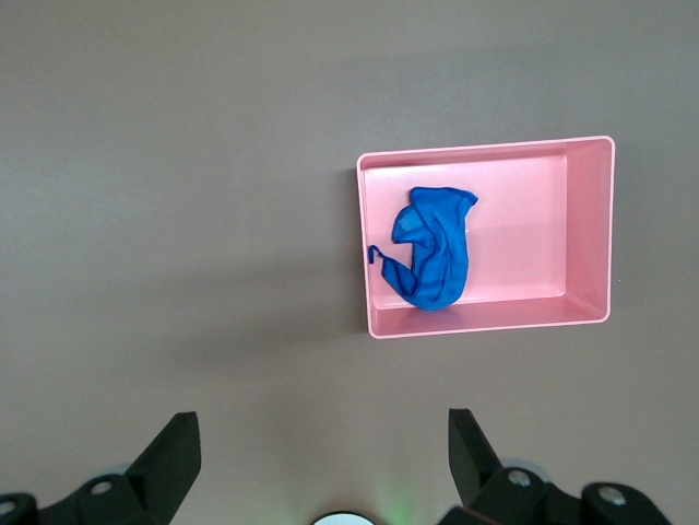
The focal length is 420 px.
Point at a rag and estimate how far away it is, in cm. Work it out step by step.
Pixel: (437, 248)
Opposite edges: (412, 303), (428, 187)
Size in the image = √((428 − 412)² + (303 − 187)²) = 117 px
Physical size ≈ 17.0 cm
Depth = focal length × physical size / size in the image = 420 × 17.0 / 117 = 61.0 cm
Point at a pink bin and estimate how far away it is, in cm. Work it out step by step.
Pixel: (591, 230)
Opposite edges: (363, 246), (609, 229)
Size in the image = √((609 − 363)² + (246 − 229)²) = 247 px
Physical size ≈ 33.1 cm
Depth = focal length × physical size / size in the image = 420 × 33.1 / 247 = 56.3 cm
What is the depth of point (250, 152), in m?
0.616
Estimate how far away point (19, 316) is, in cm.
66.6
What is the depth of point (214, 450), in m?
0.705
